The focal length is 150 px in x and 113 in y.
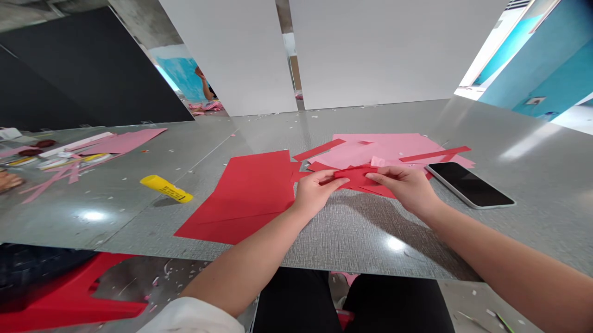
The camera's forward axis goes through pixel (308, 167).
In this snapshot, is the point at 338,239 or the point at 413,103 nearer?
the point at 338,239

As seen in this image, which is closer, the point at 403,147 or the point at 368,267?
the point at 368,267

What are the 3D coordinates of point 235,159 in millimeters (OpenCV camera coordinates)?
(-252, -35, 504)

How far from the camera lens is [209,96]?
147.1 centimetres

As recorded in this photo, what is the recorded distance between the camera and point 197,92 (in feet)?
14.115

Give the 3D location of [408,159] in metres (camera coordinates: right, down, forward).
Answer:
(0.281, -0.030, 0.404)

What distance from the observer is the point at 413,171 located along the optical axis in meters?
0.219

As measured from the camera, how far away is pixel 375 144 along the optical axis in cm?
47.7

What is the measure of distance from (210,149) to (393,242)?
703 mm

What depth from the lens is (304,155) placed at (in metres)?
0.481

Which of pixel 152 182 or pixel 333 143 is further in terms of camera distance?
pixel 333 143

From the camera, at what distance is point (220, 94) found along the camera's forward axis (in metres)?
0.813

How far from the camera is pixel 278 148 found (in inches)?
21.18

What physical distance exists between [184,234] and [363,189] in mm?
394

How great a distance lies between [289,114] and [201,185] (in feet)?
2.213

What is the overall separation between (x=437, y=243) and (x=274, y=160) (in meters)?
0.444

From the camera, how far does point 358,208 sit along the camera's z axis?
11.84 inches

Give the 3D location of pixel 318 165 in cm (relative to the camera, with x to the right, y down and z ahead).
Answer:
(3.0, -0.7, 42.5)

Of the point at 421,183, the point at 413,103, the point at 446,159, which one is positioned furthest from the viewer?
the point at 413,103

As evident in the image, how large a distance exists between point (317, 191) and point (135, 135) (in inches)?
46.60

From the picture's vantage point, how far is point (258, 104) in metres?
0.843

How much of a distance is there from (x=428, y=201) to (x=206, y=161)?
2.052 ft

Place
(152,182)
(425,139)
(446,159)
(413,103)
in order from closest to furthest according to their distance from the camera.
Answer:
(152,182)
(446,159)
(425,139)
(413,103)
